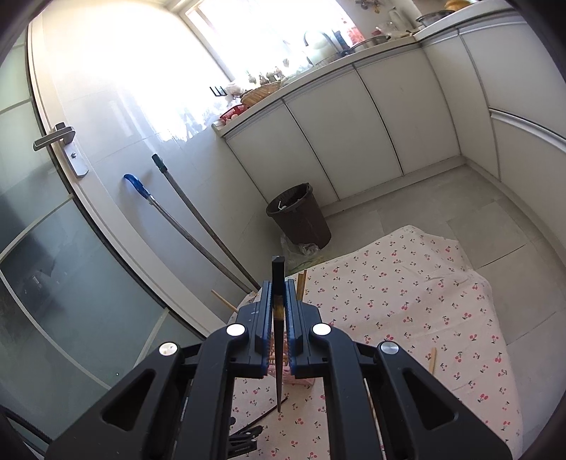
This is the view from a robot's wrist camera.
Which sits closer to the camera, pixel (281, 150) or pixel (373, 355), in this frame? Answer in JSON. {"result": "pixel (373, 355)"}
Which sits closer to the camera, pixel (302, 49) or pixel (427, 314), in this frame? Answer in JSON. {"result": "pixel (427, 314)"}
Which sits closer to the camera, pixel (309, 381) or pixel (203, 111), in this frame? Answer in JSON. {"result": "pixel (309, 381)"}
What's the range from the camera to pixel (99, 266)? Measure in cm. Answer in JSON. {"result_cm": 35.4}
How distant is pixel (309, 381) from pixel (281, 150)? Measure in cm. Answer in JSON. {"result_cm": 106.4}
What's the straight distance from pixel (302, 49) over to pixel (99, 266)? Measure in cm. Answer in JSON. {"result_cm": 176.3}
